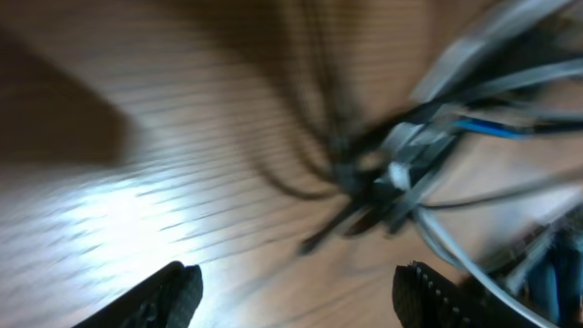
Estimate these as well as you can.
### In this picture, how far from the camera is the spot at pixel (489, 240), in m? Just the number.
0.395

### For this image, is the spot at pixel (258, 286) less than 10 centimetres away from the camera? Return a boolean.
false

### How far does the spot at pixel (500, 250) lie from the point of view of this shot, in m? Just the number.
0.444

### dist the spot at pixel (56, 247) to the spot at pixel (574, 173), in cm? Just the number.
70.1

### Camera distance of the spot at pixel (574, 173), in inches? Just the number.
20.7

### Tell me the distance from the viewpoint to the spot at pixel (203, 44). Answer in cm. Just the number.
11.0

